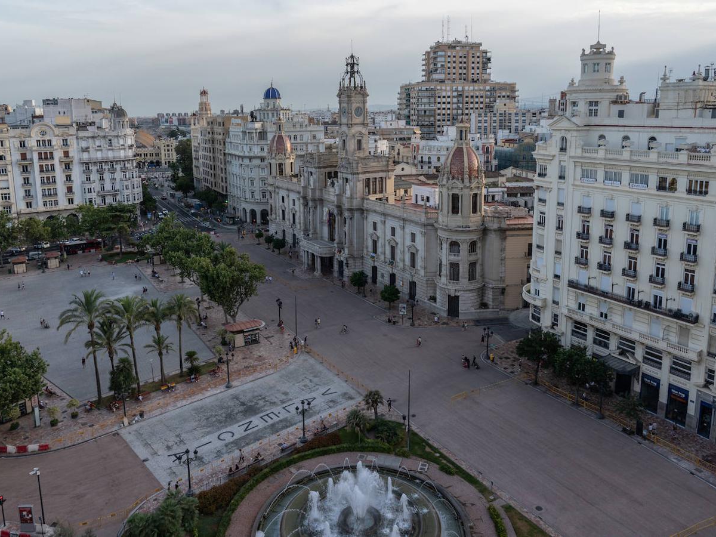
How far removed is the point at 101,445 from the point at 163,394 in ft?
32.3

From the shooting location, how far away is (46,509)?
42690 millimetres

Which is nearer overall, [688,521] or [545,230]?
[688,521]

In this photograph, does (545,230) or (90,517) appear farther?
(545,230)

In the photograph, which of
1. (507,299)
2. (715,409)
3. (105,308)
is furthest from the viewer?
(507,299)

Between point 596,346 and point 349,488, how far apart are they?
29.4 m

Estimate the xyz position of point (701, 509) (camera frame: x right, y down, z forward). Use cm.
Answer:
(2290, 1607, 4238)

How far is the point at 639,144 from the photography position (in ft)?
184

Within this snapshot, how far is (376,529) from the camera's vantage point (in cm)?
3987

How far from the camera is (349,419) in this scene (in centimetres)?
5062

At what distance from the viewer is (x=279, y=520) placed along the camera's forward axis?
40.8 metres

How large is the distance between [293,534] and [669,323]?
113 ft

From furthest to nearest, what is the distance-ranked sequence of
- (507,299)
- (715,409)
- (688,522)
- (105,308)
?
(507,299), (105,308), (715,409), (688,522)

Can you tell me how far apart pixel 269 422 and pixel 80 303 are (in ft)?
67.0

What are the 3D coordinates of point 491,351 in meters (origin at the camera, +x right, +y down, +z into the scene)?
(14.60, 9.13, 69.25)

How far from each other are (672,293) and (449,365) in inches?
904

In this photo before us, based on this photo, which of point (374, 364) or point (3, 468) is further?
point (374, 364)

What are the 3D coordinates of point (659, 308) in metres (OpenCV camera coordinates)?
(25.18, 3.38, 53.10)

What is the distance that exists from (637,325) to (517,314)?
2101cm

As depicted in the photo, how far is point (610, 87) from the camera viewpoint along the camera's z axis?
195 feet

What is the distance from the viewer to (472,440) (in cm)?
5122

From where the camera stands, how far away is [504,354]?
68579 mm

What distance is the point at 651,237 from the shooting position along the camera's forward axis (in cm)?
5319
